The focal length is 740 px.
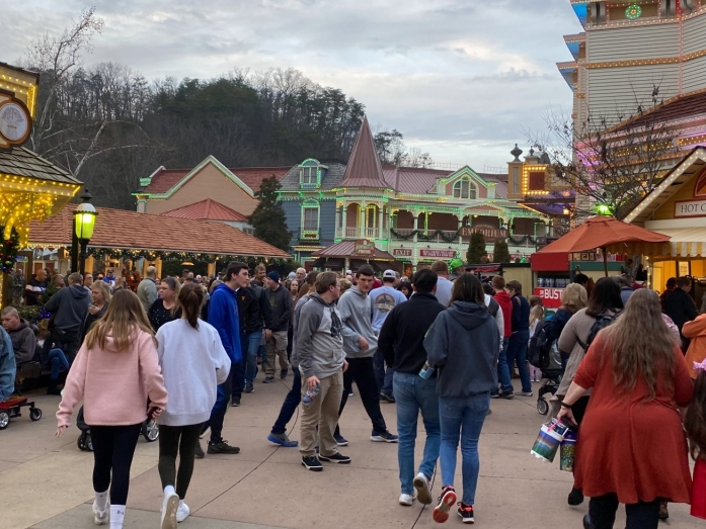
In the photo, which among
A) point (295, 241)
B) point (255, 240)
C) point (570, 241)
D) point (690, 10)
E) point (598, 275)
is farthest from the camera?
point (295, 241)

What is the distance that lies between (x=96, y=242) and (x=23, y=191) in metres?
15.9

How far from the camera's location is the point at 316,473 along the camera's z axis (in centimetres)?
656

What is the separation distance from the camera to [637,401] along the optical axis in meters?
4.42

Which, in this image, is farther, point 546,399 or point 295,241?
point 295,241

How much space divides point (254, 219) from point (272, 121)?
1147 inches

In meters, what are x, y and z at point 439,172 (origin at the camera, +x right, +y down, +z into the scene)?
(6.29, -6.81, 54.98)

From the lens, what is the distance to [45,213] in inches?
458

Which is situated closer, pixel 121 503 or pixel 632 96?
pixel 121 503

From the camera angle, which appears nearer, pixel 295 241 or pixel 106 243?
pixel 106 243

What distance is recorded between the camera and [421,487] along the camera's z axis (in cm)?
535

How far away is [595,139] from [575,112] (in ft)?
15.4

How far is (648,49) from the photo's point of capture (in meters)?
23.8

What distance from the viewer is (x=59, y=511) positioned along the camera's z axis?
17.9 feet

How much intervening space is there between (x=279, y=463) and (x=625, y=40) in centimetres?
2180

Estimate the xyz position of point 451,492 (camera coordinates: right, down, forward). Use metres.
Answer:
(0.66, 1.54, 5.16)

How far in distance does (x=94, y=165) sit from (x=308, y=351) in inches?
2054

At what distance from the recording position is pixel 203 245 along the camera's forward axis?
3048 centimetres

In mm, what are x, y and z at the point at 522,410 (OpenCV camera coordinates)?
(2149, 1858, 9757)

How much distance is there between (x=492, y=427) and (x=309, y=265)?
38.2 metres

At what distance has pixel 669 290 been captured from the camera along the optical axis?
1082 cm

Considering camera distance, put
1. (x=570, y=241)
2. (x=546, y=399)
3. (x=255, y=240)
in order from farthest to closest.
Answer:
(x=255, y=240) > (x=570, y=241) > (x=546, y=399)

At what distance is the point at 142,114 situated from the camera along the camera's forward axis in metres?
64.2
